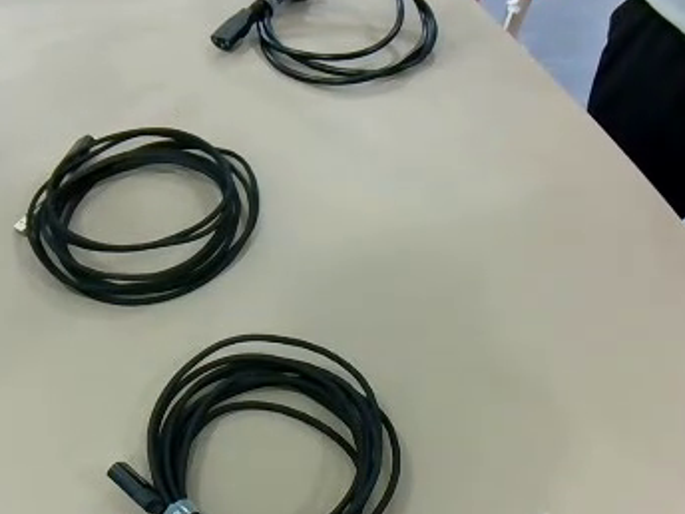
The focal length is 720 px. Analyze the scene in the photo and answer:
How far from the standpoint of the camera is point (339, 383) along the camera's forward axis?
1.331 feet

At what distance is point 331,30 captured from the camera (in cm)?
66.6

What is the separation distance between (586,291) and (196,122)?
0.33 meters

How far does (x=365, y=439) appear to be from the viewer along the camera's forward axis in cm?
38.4

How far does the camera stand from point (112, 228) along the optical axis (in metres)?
0.50

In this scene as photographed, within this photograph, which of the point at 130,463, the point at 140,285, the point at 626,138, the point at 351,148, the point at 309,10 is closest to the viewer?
the point at 130,463

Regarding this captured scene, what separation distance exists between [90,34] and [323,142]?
0.28 meters

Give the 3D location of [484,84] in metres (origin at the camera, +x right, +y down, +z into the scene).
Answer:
(0.126, -0.155, 0.623)

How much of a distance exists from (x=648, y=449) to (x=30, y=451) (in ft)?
1.23

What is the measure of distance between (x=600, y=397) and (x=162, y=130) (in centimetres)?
36.5

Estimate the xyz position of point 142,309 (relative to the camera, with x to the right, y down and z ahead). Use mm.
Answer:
(-129, 32, 452)

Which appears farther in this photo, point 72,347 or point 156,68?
point 156,68

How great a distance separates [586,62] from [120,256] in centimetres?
211.5

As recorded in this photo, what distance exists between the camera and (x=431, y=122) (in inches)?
22.99

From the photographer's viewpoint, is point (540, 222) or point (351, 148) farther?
point (351, 148)

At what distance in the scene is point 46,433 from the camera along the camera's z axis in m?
0.39

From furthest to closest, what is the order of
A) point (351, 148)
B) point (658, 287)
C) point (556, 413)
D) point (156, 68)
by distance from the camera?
1. point (156, 68)
2. point (351, 148)
3. point (658, 287)
4. point (556, 413)

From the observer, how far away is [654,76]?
77.6 cm

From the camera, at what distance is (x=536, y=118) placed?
0.60m

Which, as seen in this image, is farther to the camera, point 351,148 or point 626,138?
point 626,138

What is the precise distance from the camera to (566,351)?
448 millimetres

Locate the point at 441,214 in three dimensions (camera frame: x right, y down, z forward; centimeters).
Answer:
(7.1, -3.2, 51.7)

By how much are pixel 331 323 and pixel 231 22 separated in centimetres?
32.8
